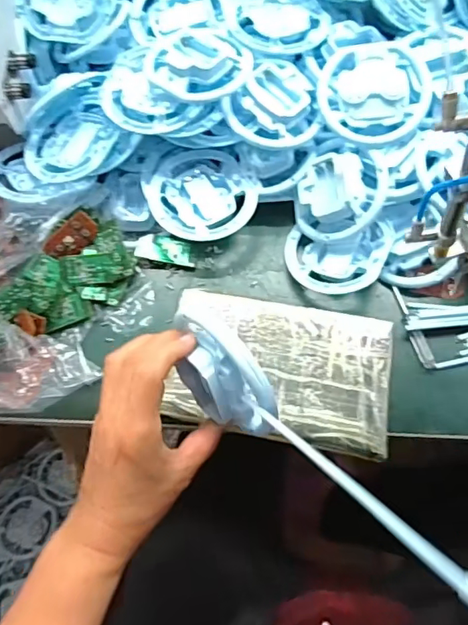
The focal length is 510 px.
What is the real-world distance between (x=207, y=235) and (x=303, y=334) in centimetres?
13.4

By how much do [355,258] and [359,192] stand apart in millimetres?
65

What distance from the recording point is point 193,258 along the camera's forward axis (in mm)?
536

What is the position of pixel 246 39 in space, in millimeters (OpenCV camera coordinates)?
(14, -274, 497)

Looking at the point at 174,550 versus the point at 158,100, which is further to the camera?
the point at 174,550

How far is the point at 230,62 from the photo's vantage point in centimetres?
48.0

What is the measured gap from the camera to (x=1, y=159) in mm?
530

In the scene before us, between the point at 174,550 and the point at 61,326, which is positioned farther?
the point at 174,550

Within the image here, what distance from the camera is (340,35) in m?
0.497

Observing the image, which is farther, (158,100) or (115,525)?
(158,100)

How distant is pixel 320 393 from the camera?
450 millimetres

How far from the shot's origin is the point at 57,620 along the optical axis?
1.024 feet

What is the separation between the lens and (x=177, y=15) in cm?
53.7

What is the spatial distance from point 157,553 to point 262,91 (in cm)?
48.6

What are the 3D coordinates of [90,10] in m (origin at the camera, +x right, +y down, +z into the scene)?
(-0.149, -0.317, 0.525)

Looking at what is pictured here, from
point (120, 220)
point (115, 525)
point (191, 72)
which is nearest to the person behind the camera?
point (115, 525)

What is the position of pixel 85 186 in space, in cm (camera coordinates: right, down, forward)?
(-14.9, -12.9, 52.0)

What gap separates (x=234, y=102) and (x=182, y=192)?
103mm

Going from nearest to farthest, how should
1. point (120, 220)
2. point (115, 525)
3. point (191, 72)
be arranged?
point (115, 525) < point (191, 72) < point (120, 220)

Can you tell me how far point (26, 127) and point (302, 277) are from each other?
0.321 meters

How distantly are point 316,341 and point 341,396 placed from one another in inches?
2.14

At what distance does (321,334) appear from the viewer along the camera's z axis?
0.470 m

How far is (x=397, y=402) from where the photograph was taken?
46.0 centimetres
